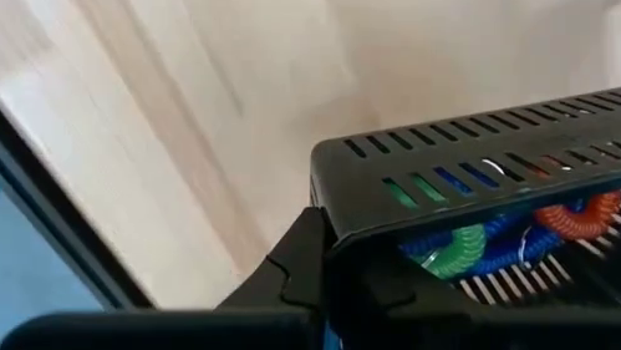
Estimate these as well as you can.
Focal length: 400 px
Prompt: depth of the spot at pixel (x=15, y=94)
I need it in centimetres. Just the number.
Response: 20.8

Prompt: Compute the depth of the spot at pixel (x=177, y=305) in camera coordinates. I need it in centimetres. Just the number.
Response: 28.4

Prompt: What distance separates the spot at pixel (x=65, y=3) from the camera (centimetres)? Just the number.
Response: 19.1

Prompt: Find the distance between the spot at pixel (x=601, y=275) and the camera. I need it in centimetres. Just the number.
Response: 18.4

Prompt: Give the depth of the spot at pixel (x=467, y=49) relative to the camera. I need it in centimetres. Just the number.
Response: 22.4

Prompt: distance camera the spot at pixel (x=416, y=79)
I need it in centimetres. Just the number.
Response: 22.8

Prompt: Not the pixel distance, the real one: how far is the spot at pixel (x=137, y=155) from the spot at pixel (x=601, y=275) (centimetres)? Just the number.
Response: 23.9

